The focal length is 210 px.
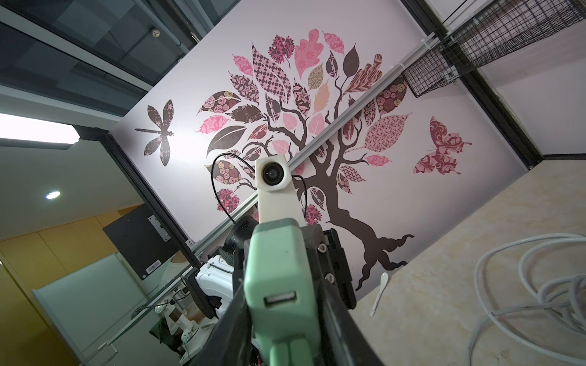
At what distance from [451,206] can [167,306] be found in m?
1.126

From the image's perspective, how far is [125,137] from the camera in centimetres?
72.7

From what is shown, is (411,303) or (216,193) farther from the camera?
(216,193)

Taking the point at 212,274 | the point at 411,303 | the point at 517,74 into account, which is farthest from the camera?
the point at 517,74

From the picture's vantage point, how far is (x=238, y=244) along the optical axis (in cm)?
25.6

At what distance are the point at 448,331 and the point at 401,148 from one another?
0.453 metres

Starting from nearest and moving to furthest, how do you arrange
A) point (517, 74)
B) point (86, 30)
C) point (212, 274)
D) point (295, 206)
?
point (295, 206), point (212, 274), point (517, 74), point (86, 30)

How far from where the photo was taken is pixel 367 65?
0.653m

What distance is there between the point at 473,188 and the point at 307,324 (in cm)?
82.3

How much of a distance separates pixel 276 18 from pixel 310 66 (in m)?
0.180

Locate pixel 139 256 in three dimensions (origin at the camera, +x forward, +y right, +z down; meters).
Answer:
(0.773, -0.545, 0.291)

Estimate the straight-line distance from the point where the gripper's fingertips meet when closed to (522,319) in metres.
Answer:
0.497

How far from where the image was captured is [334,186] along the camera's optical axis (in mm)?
686

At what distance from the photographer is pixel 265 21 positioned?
66.8 centimetres

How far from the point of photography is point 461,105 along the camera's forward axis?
0.641 meters

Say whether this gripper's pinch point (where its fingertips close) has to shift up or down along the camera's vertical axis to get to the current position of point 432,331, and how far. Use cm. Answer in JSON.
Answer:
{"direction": "down", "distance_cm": 25.0}

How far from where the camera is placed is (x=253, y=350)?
130 millimetres

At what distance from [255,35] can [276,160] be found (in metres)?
0.633

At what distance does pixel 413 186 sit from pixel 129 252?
3.358 ft

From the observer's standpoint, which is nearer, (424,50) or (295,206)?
(295,206)

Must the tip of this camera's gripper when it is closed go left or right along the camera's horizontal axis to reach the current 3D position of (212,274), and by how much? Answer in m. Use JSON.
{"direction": "left", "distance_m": 0.142}

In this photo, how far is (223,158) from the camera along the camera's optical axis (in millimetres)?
707

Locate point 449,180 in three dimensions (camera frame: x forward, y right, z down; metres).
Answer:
(0.656, 0.528, 0.019)

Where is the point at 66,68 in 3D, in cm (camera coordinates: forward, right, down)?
(187.7, -199.5, -90.3)

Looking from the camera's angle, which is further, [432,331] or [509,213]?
[509,213]

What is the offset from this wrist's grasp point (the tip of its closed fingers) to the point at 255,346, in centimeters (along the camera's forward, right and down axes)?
(2.0, -1.5, 3.9)

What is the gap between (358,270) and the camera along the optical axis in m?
0.695
